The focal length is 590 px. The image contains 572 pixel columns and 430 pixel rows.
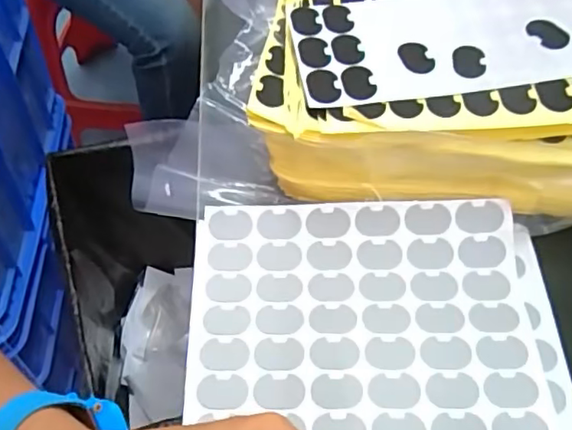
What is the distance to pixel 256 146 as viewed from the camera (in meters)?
0.441

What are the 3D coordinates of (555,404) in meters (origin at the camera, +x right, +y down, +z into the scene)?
(0.150, 0.105, 0.327)

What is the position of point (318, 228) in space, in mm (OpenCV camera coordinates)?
(22, 9, 388)

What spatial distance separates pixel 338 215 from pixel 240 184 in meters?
0.077

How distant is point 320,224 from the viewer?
0.389 m

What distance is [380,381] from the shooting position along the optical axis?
33.3cm

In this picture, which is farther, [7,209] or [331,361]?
[7,209]

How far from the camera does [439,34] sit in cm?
38.4

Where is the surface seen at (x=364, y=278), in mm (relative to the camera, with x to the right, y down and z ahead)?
(50, 40, 373)

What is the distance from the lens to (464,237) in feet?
1.240

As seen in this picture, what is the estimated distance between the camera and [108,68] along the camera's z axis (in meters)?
1.785

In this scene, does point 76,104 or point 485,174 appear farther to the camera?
point 76,104

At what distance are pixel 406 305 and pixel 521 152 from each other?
0.114 m

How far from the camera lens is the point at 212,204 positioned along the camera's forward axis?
0.395 metres

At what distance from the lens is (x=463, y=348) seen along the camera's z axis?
34.3 centimetres

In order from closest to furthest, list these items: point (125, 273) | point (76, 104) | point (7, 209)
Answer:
point (7, 209) → point (125, 273) → point (76, 104)

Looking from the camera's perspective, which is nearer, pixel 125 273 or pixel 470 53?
pixel 470 53

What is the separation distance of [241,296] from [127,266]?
72.5 centimetres

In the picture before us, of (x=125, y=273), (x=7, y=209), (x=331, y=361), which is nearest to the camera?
(x=331, y=361)

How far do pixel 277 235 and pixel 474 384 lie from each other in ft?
0.490

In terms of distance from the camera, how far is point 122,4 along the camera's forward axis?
3.108ft

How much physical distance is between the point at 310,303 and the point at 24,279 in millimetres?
640

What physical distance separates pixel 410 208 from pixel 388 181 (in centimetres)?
2.2
